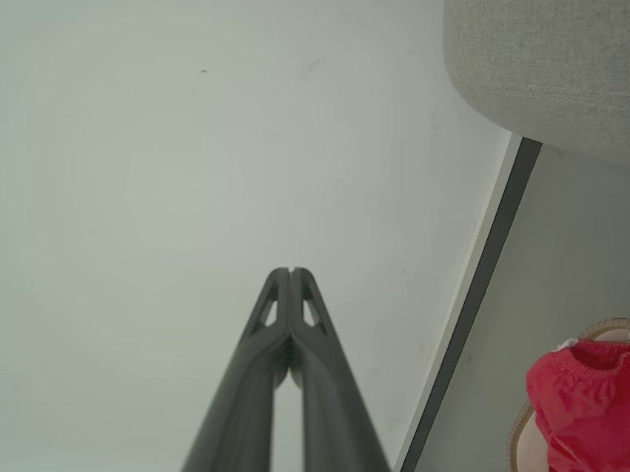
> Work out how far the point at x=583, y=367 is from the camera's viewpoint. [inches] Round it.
15 in
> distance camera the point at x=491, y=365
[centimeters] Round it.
78 cm
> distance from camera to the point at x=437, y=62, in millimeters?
607 mm
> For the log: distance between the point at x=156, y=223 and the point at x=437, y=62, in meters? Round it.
0.56 m
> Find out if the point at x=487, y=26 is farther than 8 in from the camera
yes
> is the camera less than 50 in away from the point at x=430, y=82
yes
